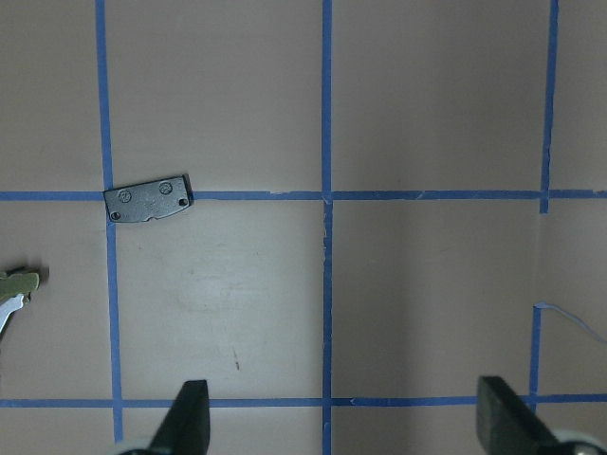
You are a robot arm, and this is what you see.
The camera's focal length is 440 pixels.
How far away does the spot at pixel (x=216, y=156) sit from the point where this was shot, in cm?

48.0 cm

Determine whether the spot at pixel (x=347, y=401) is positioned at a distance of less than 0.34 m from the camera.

no

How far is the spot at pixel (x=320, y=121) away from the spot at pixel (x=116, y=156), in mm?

225 mm

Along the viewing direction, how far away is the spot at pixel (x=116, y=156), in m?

0.478 m

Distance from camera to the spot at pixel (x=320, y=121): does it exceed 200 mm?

yes

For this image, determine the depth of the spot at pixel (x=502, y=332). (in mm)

504 mm

